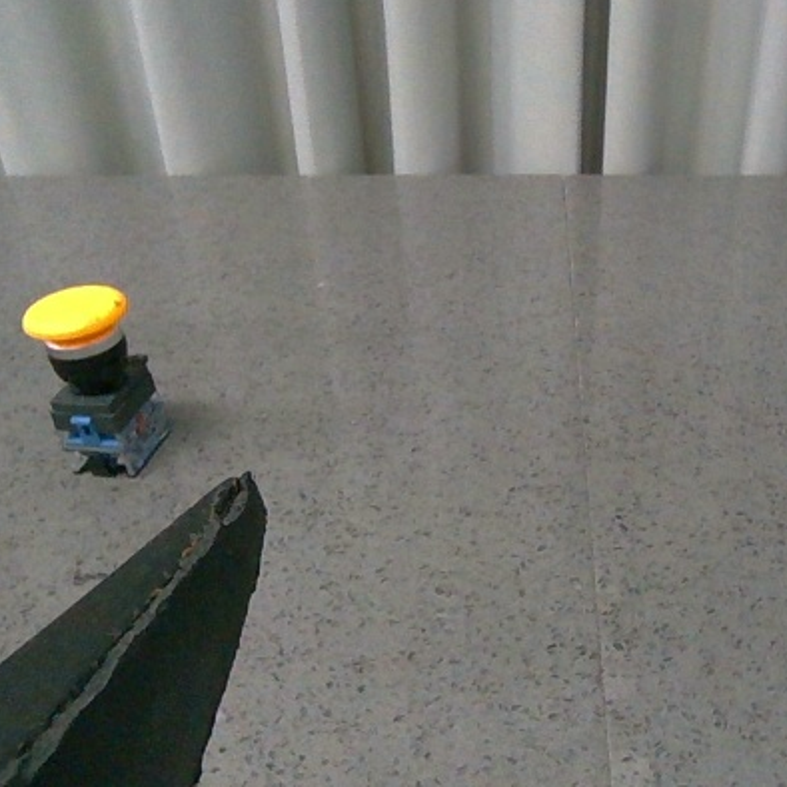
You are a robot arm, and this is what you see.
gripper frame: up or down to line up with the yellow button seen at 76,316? Down
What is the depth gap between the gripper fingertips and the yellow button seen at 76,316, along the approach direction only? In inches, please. 7.9in
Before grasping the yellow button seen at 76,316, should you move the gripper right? No
